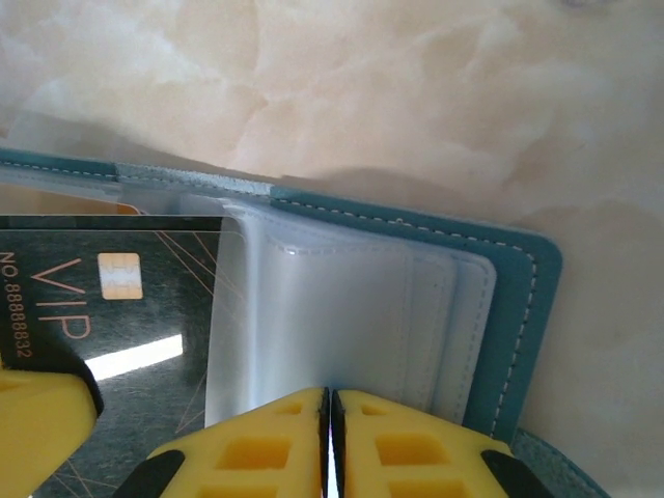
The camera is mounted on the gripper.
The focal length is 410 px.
Query: Need the left-right offset of the dark card seen at (135, 311) wrt the fingertips.
1) left 2 in 2) right 2 in
Result: 1) left 2 in
Query: Lateral offset direction of the card holder seen at (524, 301) relative to the TCP: left or right?
1) right 2) left
Result: 1) right
Query: depth from camera for the card holder seen at (524, 301)
1) 1 in 2) 3 in 3) 6 in
Result: 2) 3 in
Query: How should the TCP move vertically in its camera image, up or down, to point straight at the dark card seen at (135, 311)?
1) up 2) down
Result: 1) up
